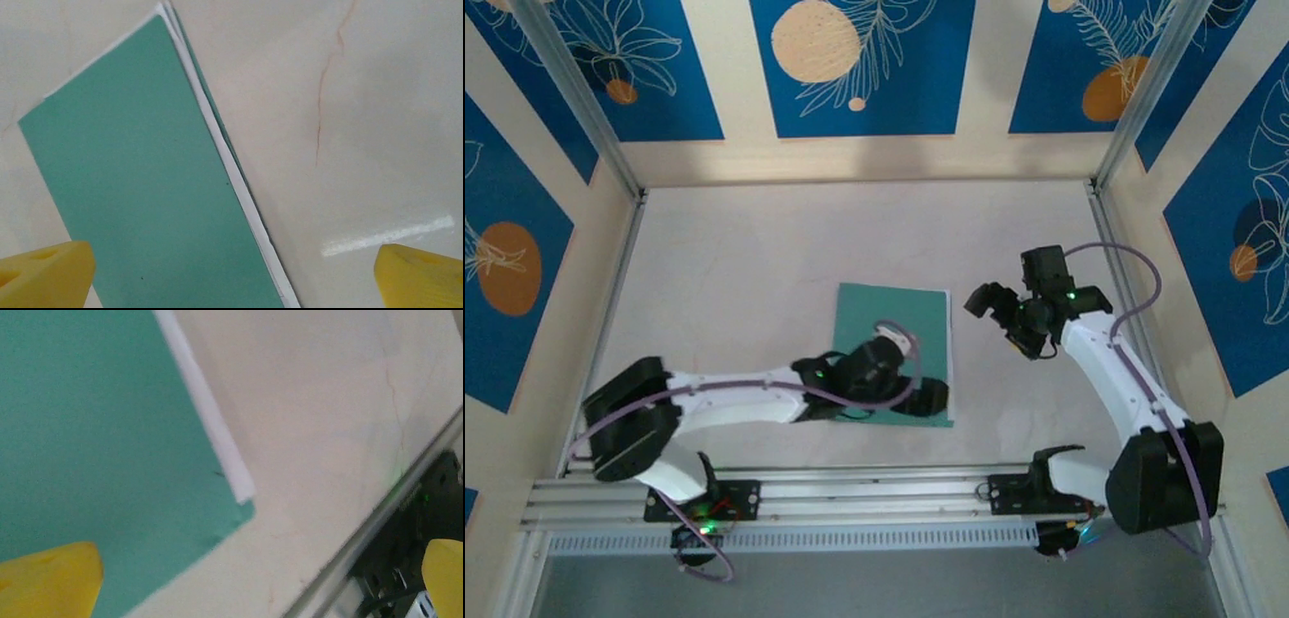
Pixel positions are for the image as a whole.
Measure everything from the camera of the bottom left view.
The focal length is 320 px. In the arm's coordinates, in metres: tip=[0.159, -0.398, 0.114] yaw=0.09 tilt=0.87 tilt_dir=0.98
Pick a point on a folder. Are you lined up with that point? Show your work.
Folder: pixel (76, 405)
Going straight down, the gripper lands at: (152, 531)
Offset right in the image ≈ -0.042 m
Offset up in the image ≈ 0.062 m
Image right, in the arm's axes = (cos(yaw), sin(yaw)) = (cos(0.09), sin(0.09)) = (0.996, 0.090)
Image up, in the arm's axes = (-sin(yaw), cos(yaw)) = (-0.090, 0.996)
Move = offset right * image right + offset up * image up = -0.042 * (0.996, 0.090) + 0.062 * (-0.090, 0.996) = (-0.047, 0.058) m
New position = tip + move = (0.159, -0.398) + (-0.047, 0.058) = (0.112, -0.340) m
Distance to move = sqrt((-0.047)^2 + 0.058^2) = 0.075 m
Lined up (within 0.02 m)? 0.075 >= 0.02, so no
